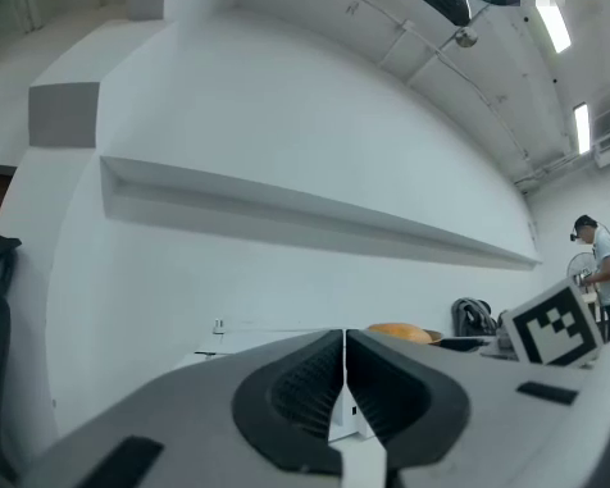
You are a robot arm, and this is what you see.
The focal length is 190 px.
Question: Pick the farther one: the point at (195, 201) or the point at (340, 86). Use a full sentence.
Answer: Seen from the camera, of the point at (195, 201) and the point at (340, 86) the further one is the point at (340, 86).

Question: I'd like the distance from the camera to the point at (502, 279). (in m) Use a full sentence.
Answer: The z-distance from the camera to the point at (502, 279) is 1.356 meters.

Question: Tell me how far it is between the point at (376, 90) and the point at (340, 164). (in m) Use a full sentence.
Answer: The vector from the point at (376, 90) to the point at (340, 164) has a length of 0.929 meters.

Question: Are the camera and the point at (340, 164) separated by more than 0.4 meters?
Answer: Yes.

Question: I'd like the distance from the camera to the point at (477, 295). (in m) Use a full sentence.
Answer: By my estimate, the point at (477, 295) is 1.118 meters from the camera.

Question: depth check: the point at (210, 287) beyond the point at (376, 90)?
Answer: No.

